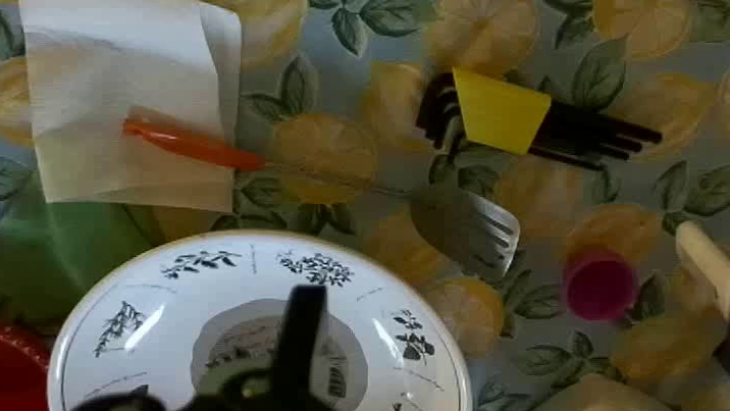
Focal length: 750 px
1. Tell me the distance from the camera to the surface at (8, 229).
59.3 cm.
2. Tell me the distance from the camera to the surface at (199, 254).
56.7 cm.
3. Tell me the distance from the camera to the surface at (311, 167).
57.6 cm.
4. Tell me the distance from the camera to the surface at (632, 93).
55.1 cm.
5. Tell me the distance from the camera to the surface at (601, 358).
65.4 cm.
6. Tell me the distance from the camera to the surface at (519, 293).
62.5 cm.
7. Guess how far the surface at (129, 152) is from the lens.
56.0 cm.
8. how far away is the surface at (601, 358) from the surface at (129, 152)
43.1 cm.
